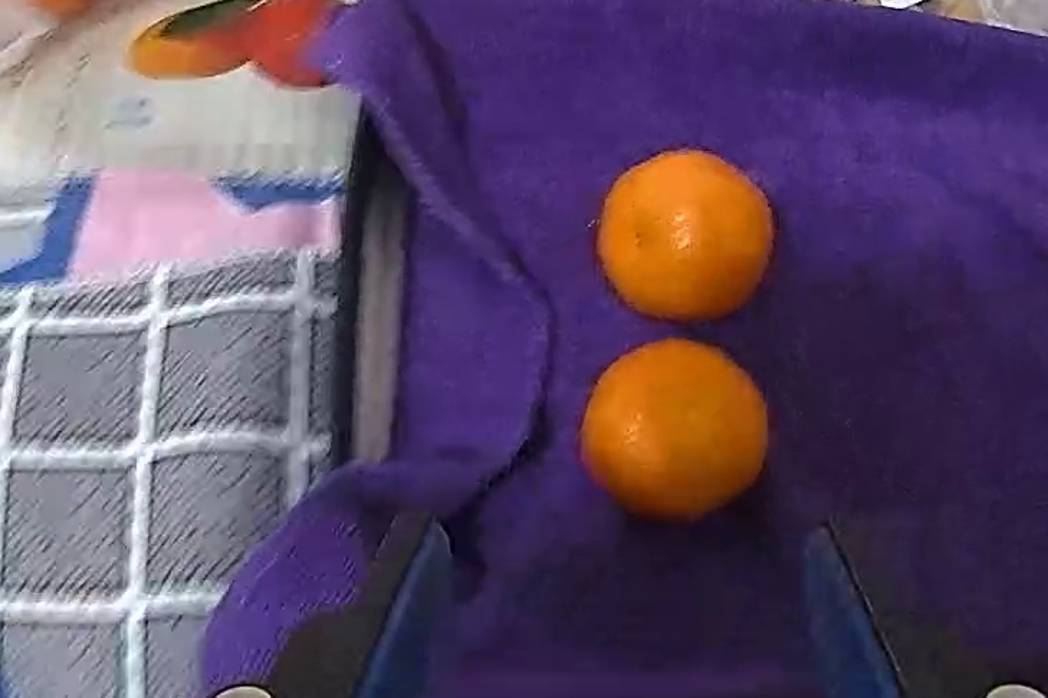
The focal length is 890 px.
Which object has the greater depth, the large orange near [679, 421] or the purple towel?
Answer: The purple towel lies farther out.
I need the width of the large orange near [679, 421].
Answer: My estimate is 4.0 cm.
